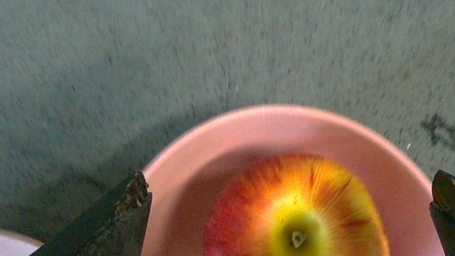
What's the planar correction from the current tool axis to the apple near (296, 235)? 0 in to the right / 1 in down.
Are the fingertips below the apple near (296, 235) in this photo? No.
